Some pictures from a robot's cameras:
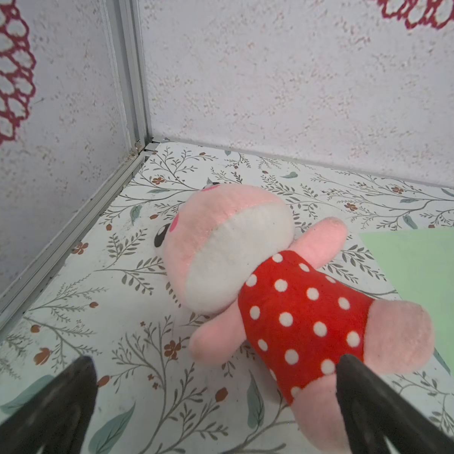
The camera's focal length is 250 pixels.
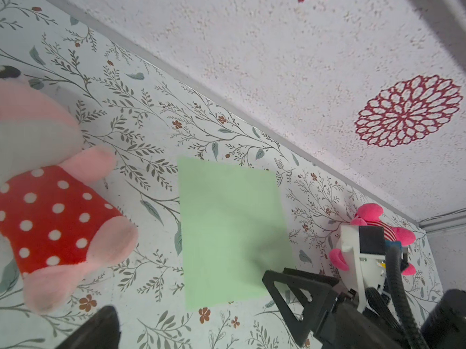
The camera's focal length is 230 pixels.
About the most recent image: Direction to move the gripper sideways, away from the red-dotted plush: right.
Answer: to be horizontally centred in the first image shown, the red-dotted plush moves left.
